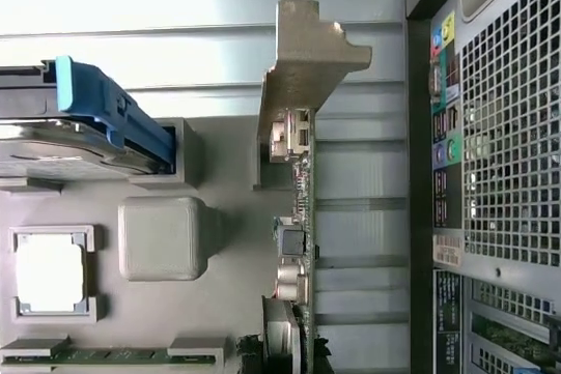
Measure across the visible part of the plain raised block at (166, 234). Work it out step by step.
True span ≈ 2.8 cm
Opposite edges: (166, 196), (166, 280)
Apparent span = 280 − 196 = 84 px
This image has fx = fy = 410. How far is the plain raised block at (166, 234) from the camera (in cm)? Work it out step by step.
Distance = focal length × true span ÷ apparent span = 410 × 2.8 ÷ 84 = 13.7 cm
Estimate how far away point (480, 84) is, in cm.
20.2
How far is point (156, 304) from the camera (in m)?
0.280
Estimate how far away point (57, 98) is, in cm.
12.7
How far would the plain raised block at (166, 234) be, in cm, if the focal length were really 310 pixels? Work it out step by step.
Distance = focal length × true span ÷ apparent span = 310 × 2.8 ÷ 84 = 10.3 cm
